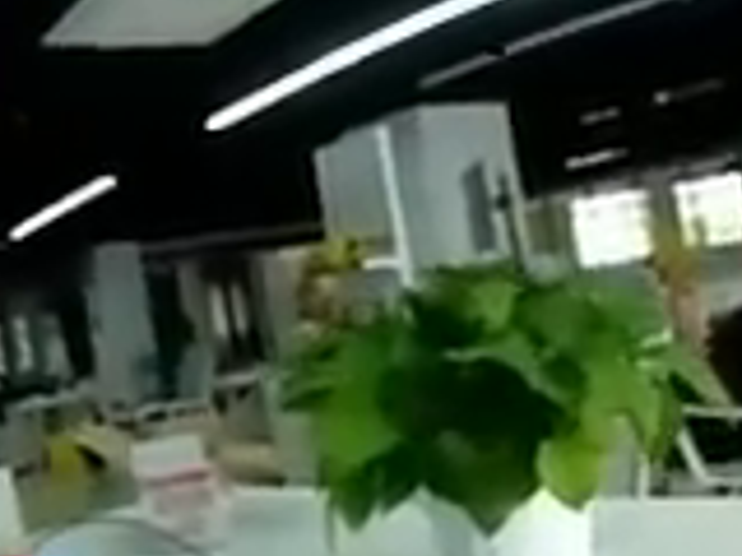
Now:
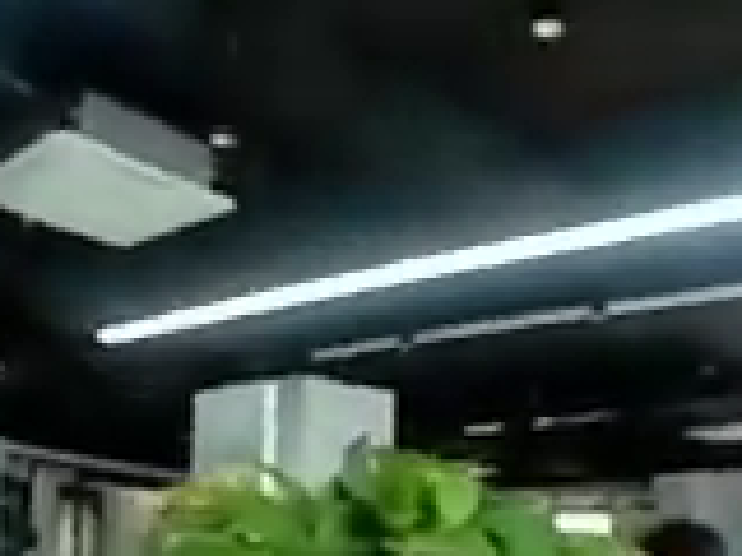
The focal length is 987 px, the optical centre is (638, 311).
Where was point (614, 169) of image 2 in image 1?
out of view
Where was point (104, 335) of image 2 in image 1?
[211, 123]
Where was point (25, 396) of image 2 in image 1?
[150, 197]
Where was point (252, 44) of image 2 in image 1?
out of view
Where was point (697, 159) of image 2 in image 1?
out of view
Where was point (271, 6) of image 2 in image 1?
out of view
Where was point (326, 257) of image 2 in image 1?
out of view
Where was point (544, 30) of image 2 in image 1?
out of view
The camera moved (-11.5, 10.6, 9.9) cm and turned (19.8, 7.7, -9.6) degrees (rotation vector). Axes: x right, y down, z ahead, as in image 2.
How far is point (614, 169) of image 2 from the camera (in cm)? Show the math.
Same point in image 1: out of view, so can't triangulate
Depth by eye ≈ 397.8 cm
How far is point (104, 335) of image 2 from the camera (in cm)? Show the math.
Same point in image 1: (211, 123)
Lens distortion: too large to triangulate
Depth by eye ≈ 500.8 cm
